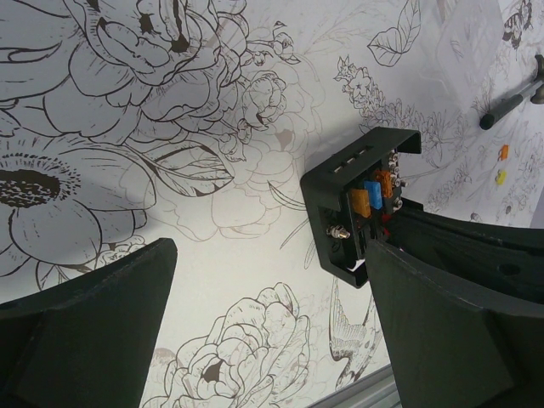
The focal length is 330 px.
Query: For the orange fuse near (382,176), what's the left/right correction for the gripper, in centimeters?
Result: 7.8 cm right
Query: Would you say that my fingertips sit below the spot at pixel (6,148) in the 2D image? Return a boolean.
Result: true
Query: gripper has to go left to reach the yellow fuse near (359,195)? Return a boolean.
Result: false
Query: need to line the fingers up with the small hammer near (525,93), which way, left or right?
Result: right
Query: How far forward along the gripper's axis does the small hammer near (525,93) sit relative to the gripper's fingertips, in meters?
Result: 0.279 m
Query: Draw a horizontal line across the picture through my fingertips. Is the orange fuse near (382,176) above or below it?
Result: above
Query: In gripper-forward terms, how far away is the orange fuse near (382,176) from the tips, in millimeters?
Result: 71 mm
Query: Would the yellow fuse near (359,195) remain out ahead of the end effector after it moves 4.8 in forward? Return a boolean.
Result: false
